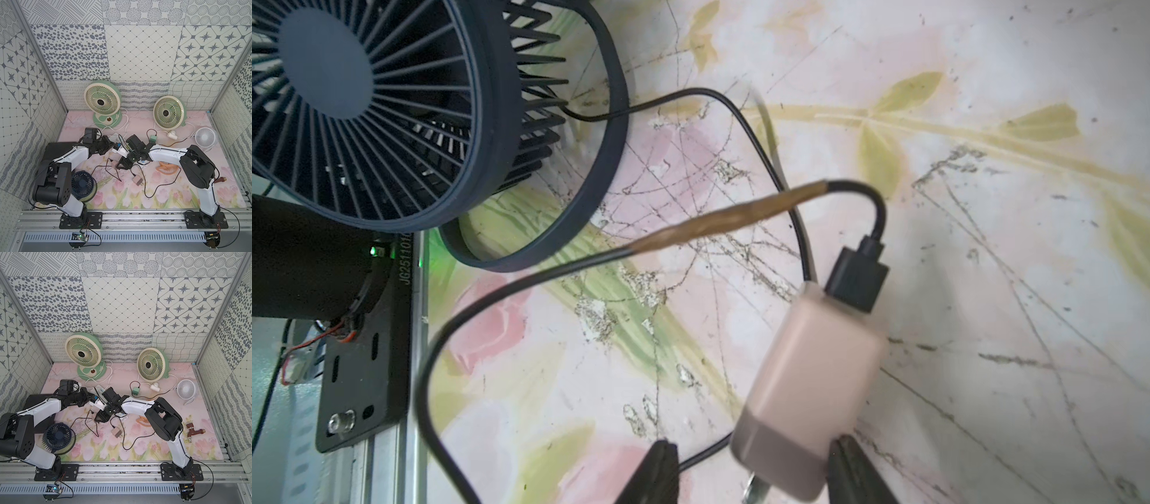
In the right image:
[request] Is the navy fan located at (x=334, y=51) further left than the gripper is?
[reply] yes
[request] What's the end-effector-frame vertical offset between the gripper's line and the navy fan located at (x=334, y=51)?
[reply] The TCP, moving up or down in the tool frame to center on the navy fan located at (x=334, y=51), needs to go 8.1 cm up.
[request] Along the approach direction, how far must the gripper still advance to reach the navy fan located at (x=334, y=51)?
[reply] The fingertips would draw even with the navy fan located at (x=334, y=51) after a forward move of 10.0 cm.
